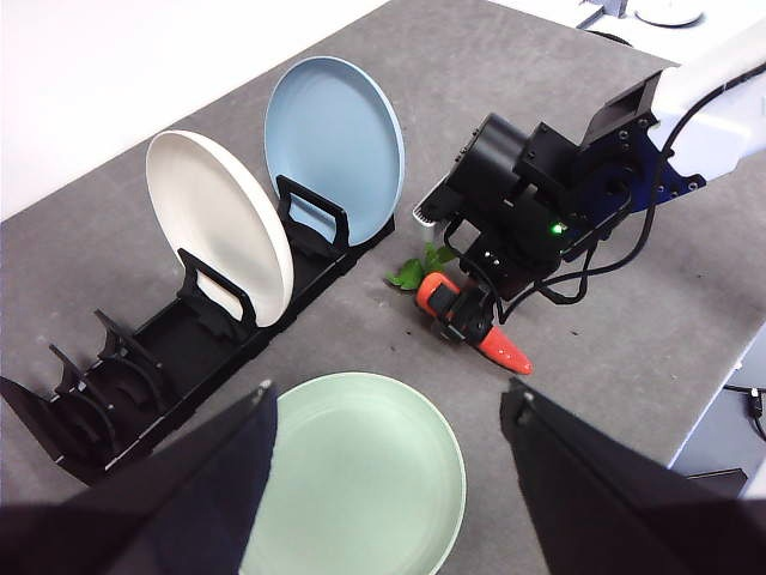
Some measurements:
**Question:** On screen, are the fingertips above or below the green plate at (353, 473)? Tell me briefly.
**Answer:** The fingertips appear above the green plate at (353, 473) in the image.

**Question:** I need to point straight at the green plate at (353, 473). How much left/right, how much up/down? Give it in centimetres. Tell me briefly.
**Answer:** 3.3 cm left and 24.5 cm down in the tool frame.

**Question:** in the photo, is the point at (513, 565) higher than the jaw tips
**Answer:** No.

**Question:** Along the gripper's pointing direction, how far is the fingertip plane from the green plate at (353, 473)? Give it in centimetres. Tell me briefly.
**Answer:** 27.3 cm along the approach axis.

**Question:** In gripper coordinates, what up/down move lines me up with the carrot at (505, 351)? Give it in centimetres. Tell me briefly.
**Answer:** The gripper should go 16.8 cm down.

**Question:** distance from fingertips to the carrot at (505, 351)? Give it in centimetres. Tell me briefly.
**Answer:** 40.5 cm, roughly.

